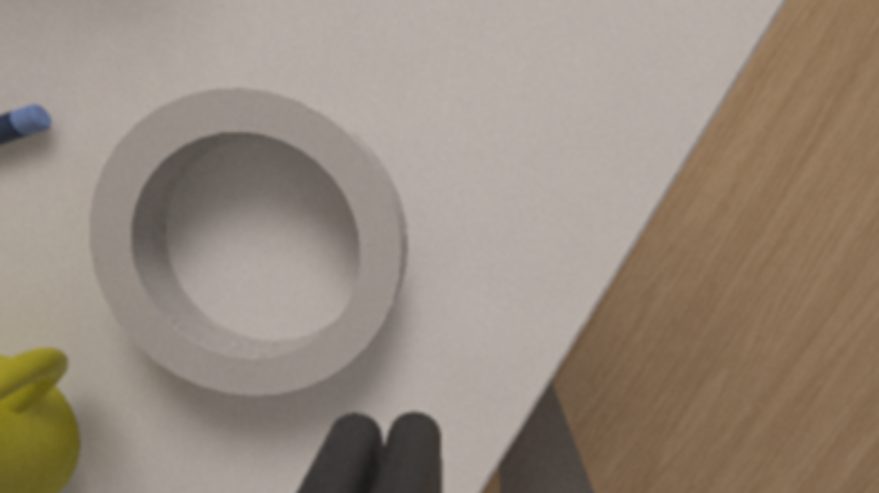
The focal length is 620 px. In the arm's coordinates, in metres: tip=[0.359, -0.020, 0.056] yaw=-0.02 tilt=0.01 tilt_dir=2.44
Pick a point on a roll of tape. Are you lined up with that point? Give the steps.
Roll of tape: pixel (155, 283)
Spot straight below the gripper: (434, 307)
Error right in the picture ≈ -0.096 m
Error up in the picture ≈ 0.013 m
Picture right, in the arm's axes = (cos(yaw), sin(yaw)) = (cos(-0.02), sin(-0.02)) = (1.000, -0.020)
Picture up, in the arm's axes = (-sin(yaw), cos(yaw)) = (0.020, 1.000)
Move = error right × picture right + error up × picture up = -0.096 × (1.000, -0.020) + 0.013 × (0.020, 1.000) = (-0.096, 0.015) m
Goal = tip + move = (0.359, -0.020) + (-0.096, 0.015) = (0.263, -0.005) m
Distance to move = √((-0.096)² + 0.015²) = 0.097 m
Lined up (within 0.02 m)? 0.097 ≥ 0.02, so no
